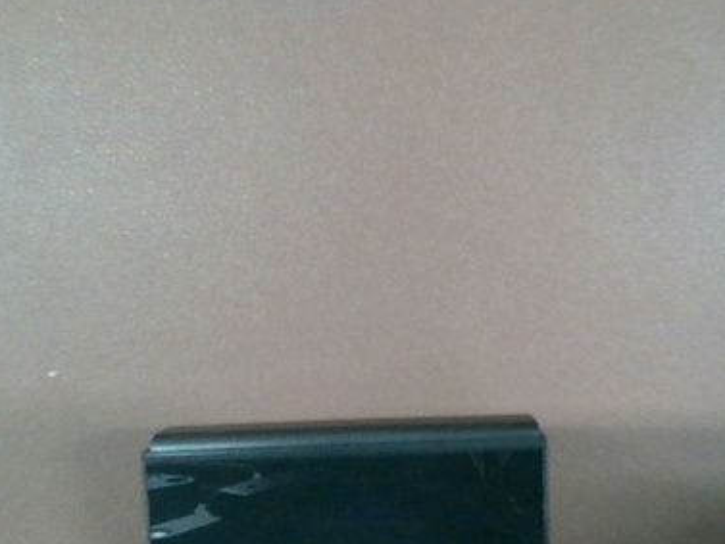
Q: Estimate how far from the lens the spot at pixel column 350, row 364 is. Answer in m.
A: 0.168 m
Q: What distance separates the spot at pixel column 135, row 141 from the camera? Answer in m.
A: 0.173 m
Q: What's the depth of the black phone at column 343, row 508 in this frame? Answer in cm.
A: 13.5 cm
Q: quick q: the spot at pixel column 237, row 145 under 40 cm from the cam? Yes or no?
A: yes
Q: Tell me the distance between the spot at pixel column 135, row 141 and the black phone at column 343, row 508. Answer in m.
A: 0.095 m
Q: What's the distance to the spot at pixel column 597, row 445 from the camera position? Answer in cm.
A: 16.5 cm
